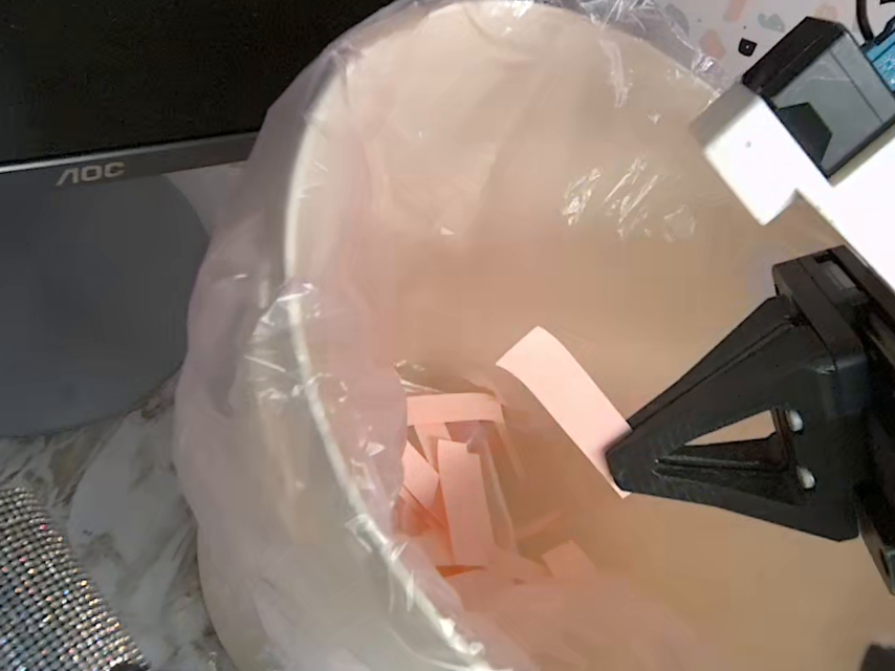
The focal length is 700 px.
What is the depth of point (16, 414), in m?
0.379
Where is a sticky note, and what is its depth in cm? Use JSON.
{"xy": [462, 483], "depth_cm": 40.4}
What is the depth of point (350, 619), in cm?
16.1
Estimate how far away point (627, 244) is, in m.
0.329
